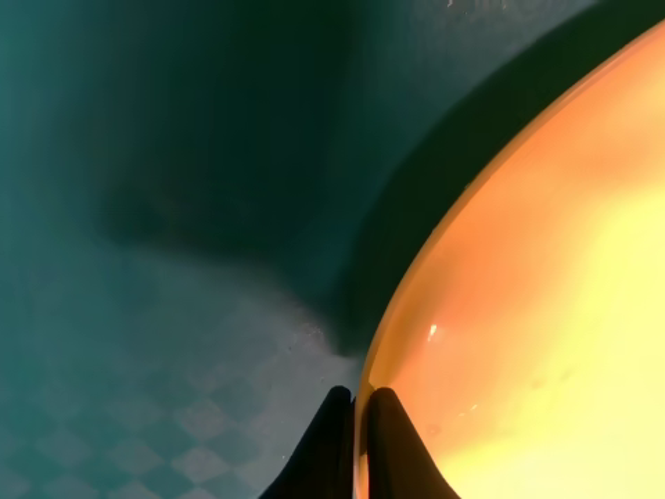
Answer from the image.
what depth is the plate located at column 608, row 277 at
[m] Approximately 0.107 meters.
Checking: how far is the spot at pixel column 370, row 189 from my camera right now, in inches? Maybe 3.5 inches.
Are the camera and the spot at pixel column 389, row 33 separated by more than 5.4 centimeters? Yes.
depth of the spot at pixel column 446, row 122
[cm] 8.6 centimeters or so.
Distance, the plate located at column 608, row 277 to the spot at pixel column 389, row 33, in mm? I get 79 millimeters.
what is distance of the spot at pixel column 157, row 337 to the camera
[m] I'd say 0.107 meters.
